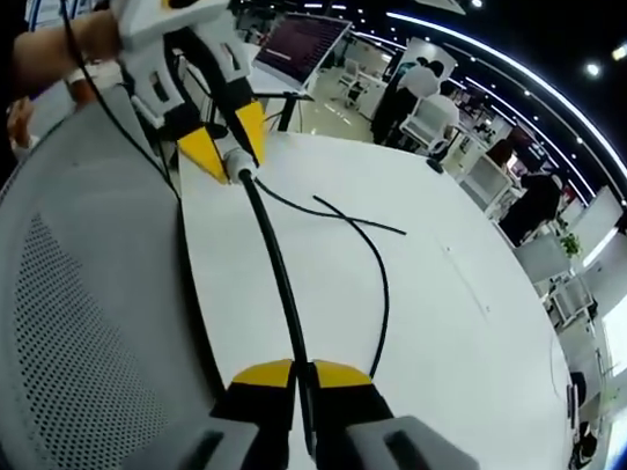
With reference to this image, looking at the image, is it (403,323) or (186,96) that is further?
(403,323)

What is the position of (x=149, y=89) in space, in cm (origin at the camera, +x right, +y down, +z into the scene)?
(-10.2, -9.6, 10.9)

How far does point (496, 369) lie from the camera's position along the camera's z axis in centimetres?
36.6

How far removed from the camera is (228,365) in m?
0.24

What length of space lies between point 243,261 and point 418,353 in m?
0.32

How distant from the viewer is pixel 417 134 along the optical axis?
2715 mm

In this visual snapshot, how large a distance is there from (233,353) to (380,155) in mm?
806

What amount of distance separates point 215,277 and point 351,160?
1.807 feet

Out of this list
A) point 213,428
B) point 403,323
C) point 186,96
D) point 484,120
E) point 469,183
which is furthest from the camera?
point 484,120

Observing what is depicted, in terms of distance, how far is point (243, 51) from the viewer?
135 millimetres

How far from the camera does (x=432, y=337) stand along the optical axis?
0.37 meters

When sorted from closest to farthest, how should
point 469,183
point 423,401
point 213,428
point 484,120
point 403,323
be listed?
point 213,428
point 423,401
point 403,323
point 469,183
point 484,120

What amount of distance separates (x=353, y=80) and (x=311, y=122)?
200.4 centimetres

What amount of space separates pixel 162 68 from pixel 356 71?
5150 millimetres

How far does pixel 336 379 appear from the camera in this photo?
0.287 ft

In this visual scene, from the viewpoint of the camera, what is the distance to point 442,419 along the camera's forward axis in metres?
0.26

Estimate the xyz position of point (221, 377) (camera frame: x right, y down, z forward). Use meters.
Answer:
(-0.105, 0.161, 0.228)

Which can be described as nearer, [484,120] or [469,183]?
[469,183]

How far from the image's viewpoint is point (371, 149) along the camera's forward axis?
0.85 metres

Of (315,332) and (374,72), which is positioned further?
(374,72)

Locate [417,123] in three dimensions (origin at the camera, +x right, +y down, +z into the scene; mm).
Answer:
(1311, -1439, 2679)

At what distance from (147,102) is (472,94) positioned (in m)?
4.01

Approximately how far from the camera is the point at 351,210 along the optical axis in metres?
0.53
